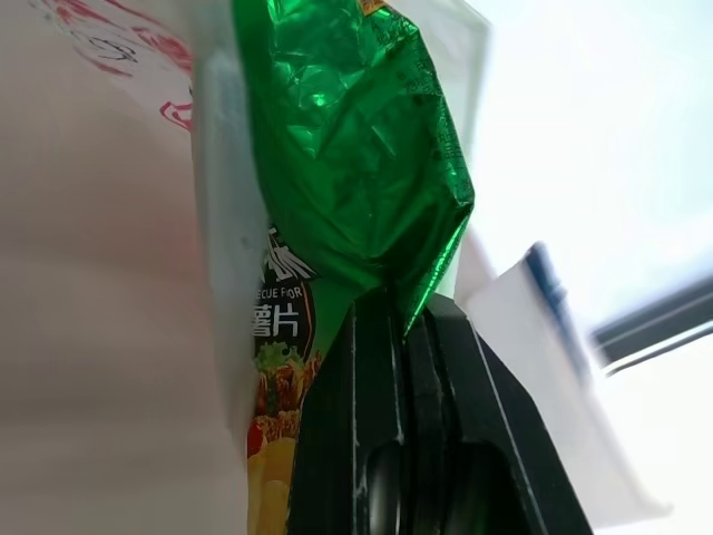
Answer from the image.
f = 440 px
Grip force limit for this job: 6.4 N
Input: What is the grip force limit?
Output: 6.4 N
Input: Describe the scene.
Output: A black gripper is pinching a shiny green packet with food pictures and some Chinese text on it. Behind it are a pale surface with red markings at the left and a blurry white object with a dark blue edge at the right. The upper right background is very bright.
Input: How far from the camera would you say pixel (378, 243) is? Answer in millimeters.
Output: 82 mm.
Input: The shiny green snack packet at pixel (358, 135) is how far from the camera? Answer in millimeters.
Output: 91 mm.
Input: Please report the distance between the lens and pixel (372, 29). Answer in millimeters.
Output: 94 mm.
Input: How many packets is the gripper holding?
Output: It is holding one packet.
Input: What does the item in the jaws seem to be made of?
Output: It seems to be made of shiny foil or plastic film.
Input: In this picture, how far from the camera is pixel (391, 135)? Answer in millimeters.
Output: 87 mm.
